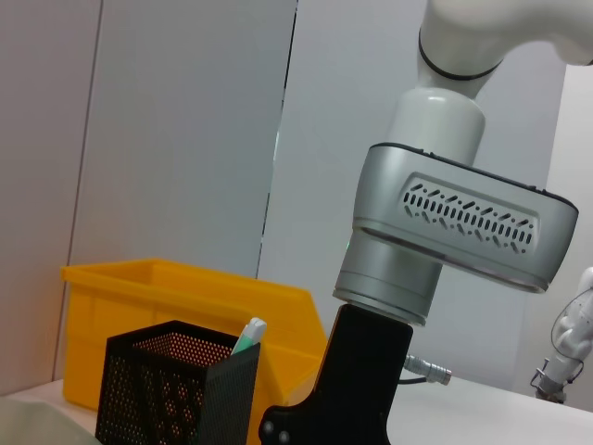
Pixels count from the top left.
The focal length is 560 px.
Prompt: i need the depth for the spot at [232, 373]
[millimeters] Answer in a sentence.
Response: Seen from the camera, the spot at [232, 373] lies at a depth of 344 mm.

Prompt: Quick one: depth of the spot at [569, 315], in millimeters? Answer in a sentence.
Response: The spot at [569, 315] lies at roughly 1816 mm from the camera.

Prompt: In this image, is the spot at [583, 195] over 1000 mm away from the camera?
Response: Yes.

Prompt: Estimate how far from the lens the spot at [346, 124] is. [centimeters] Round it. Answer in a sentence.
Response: The estimated depth of the spot at [346, 124] from the camera is 86 cm.

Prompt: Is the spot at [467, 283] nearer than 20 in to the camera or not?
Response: No.

